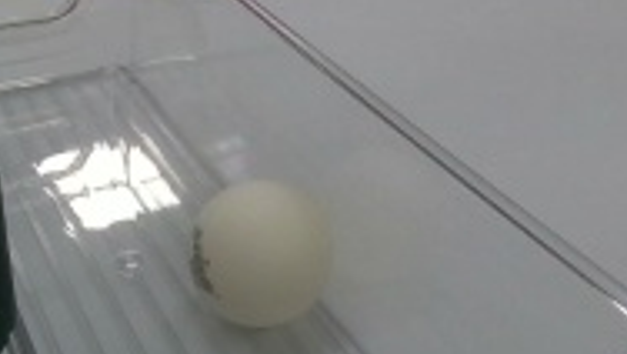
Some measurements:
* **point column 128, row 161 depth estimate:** 27 cm
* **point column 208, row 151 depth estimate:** 28 cm
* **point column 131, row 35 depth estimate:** 31 cm
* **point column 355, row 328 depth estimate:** 22 cm
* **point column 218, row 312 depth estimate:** 20 cm
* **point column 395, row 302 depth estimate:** 20 cm
